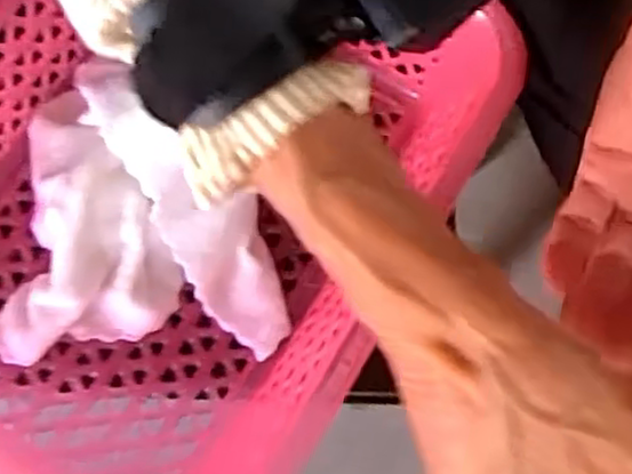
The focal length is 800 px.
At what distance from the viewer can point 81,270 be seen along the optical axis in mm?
353

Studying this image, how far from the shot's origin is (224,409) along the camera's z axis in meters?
0.375

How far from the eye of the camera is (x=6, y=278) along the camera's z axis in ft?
1.246

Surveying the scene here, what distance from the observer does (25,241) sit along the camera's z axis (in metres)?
0.381

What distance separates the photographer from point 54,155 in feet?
1.214

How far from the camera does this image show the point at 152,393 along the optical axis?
375mm

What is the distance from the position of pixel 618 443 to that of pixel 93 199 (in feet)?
0.768

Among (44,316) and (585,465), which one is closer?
(585,465)

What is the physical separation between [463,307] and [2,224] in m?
0.259

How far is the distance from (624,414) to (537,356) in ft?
0.084

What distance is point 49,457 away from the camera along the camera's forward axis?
36.5 cm

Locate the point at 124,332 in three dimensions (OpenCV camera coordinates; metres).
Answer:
(-0.089, 0.044, 0.375)

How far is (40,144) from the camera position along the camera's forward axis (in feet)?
1.240

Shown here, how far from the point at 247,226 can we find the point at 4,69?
0.431ft

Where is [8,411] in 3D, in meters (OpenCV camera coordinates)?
(-0.139, 0.078, 0.367)

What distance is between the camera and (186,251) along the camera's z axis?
1.194ft

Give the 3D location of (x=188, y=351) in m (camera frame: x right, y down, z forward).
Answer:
(-0.061, 0.054, 0.385)

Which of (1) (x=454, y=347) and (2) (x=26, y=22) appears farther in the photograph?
(2) (x=26, y=22)

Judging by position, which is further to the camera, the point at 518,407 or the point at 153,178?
the point at 153,178

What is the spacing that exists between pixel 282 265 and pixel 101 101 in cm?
11.7

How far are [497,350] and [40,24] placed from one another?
265 millimetres
